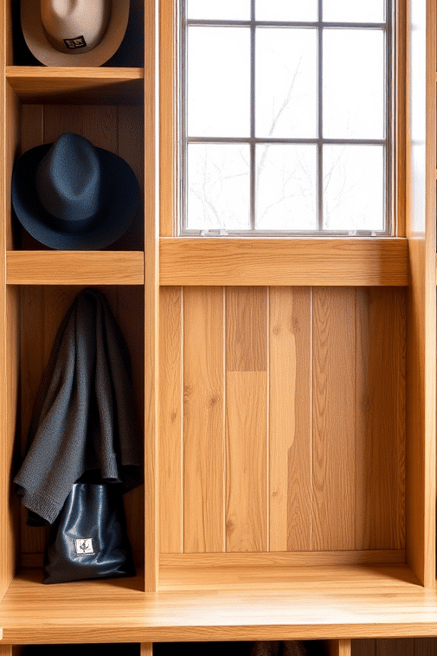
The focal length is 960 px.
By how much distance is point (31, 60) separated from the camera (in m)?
2.57

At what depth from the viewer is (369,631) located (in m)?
2.10

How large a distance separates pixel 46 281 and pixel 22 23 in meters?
0.66

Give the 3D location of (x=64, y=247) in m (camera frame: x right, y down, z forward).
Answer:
(-0.38, -0.20, 2.42)

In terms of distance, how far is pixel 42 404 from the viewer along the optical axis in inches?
97.0

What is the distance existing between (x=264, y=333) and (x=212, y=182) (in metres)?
0.43

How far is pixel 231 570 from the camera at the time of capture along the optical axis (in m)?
2.52

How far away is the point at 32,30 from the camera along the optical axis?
2.46 meters

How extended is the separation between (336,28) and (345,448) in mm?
1137

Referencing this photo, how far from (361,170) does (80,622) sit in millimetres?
1396

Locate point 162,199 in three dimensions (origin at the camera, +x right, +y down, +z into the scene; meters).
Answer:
(-0.15, -0.34, 2.58)

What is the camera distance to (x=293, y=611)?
2169mm

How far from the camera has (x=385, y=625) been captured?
82.6 inches

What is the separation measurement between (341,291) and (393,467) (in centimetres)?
50

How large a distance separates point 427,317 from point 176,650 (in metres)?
1.05

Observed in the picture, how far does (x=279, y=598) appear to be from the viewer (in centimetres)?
226

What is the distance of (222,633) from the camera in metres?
2.09

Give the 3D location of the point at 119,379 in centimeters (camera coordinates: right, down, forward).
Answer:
(-25, 13, 248)
